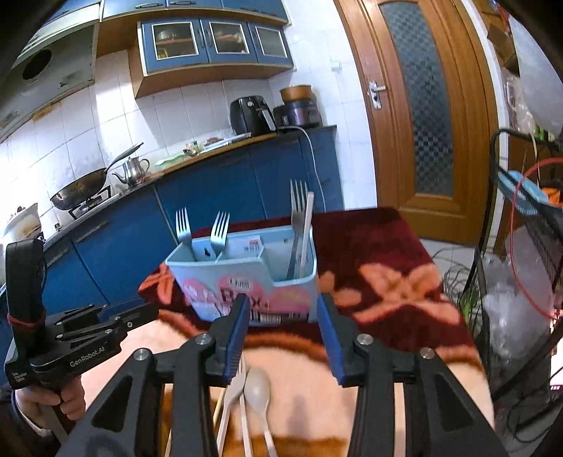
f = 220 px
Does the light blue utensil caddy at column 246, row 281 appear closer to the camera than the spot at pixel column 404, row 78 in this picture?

yes

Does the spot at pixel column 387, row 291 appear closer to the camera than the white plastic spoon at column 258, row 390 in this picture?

no

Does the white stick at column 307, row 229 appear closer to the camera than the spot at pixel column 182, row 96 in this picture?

yes

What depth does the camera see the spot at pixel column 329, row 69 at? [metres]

Roughly 1.082 metres.

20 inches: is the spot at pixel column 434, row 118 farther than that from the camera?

yes

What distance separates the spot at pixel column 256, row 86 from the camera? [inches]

Somewhere near 53.8 inches.

